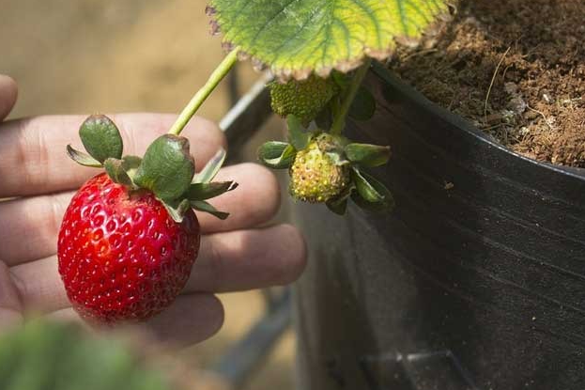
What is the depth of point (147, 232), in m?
0.36
